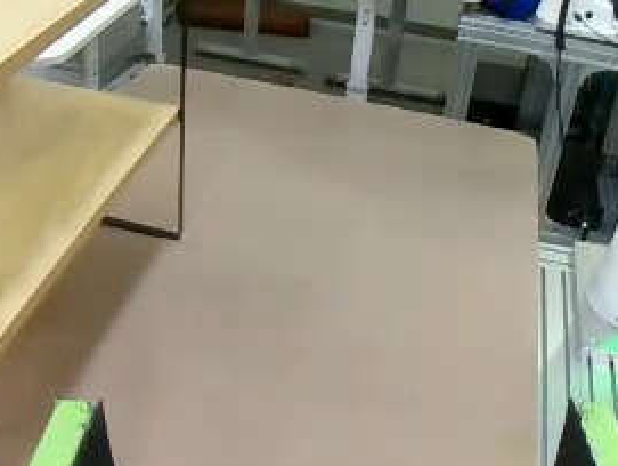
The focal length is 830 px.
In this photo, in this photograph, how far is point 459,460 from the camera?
0.68m

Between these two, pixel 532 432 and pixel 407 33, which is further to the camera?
pixel 407 33

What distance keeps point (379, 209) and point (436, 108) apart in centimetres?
233.6

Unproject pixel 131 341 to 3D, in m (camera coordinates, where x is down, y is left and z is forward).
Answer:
(0.102, 0.165, 0.758)

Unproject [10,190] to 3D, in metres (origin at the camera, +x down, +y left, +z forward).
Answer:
(-0.033, 0.246, 0.653)

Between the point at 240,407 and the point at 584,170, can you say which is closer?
the point at 240,407

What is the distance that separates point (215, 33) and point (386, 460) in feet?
10.45

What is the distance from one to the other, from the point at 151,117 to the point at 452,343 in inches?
14.27

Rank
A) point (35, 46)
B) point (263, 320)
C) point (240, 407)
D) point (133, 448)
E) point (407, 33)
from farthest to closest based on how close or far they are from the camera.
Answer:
point (407, 33)
point (263, 320)
point (240, 407)
point (133, 448)
point (35, 46)

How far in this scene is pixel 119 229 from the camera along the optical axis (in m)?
0.90

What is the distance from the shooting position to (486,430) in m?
0.71

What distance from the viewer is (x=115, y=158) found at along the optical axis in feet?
2.33

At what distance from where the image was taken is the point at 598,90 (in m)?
2.46

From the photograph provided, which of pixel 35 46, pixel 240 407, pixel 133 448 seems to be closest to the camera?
pixel 35 46

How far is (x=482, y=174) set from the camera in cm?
106.9

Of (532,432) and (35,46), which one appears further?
(532,432)

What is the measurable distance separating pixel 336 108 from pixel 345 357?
503mm

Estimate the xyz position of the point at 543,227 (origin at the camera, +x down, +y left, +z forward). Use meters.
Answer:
(-0.012, -0.680, 2.341)

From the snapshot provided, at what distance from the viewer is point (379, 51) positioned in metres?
3.53

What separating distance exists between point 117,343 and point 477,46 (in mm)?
1569

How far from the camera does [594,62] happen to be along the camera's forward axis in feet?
6.37

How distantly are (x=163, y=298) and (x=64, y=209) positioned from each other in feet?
0.65

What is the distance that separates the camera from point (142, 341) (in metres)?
0.76
